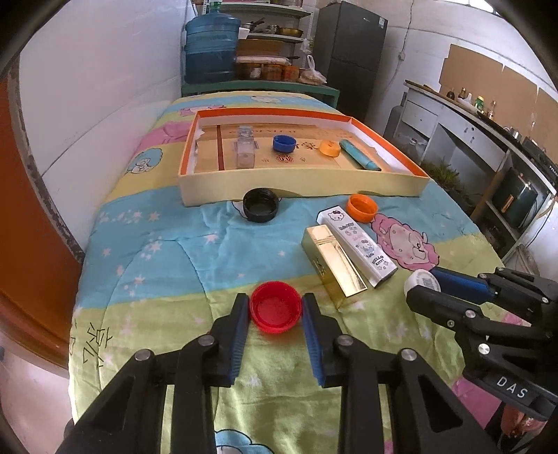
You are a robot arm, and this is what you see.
Q1. Compared with panning left, does panning the camera right carry less or more chance of the cartoon-print cloth located at (165, 268) blocking the middle of the view?
A1. Less

Q2. Which side of centre, right or left, is the only one the part of the cartoon-print cloth located at (165, 268) is present in?
A2. Left

